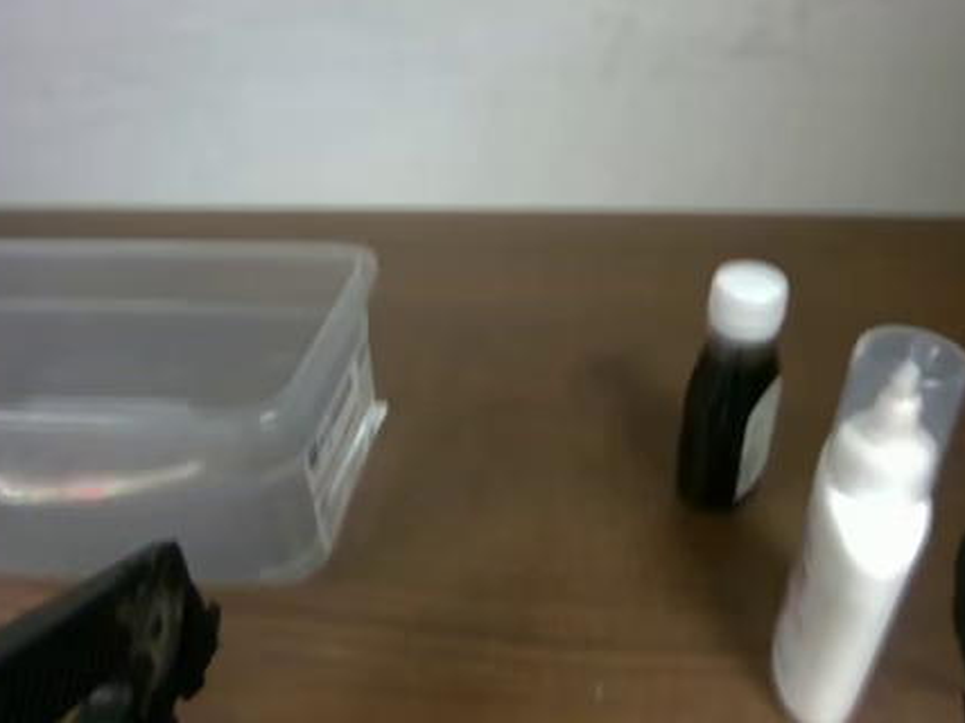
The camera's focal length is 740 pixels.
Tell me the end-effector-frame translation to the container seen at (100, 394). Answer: left by 256 millimetres / down by 145 millimetres / forward by 287 millimetres
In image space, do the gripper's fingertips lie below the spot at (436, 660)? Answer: no
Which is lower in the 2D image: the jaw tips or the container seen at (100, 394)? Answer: the jaw tips
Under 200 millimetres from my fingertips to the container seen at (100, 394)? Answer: no
